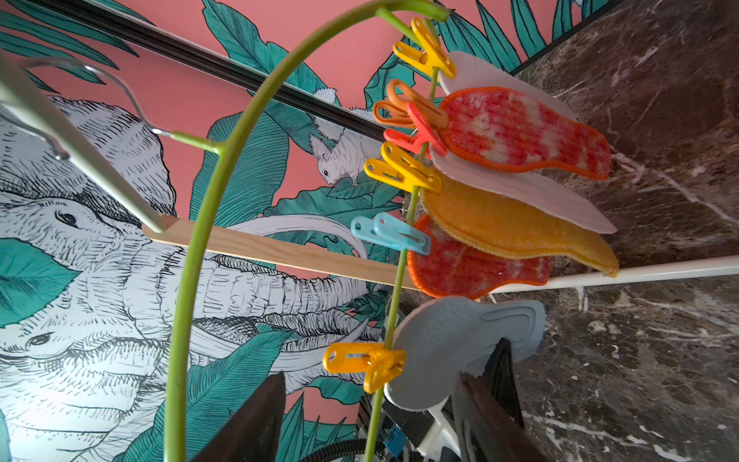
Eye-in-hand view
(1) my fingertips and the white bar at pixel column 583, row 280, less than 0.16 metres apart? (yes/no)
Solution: No.
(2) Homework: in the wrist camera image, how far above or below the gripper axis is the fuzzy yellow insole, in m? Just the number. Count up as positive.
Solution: +0.007
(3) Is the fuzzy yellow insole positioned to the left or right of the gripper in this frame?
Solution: right
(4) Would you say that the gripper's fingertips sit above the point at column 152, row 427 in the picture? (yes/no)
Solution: Yes.
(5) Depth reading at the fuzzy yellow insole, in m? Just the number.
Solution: 0.195
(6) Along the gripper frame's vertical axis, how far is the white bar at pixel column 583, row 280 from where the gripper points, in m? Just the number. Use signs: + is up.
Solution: -0.075
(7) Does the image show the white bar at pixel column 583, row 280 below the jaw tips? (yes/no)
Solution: No.
